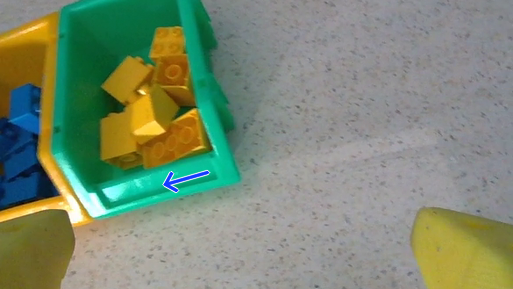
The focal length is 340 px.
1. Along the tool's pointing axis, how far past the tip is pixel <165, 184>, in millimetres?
Around 130 mm.
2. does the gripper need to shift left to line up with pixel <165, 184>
Yes.
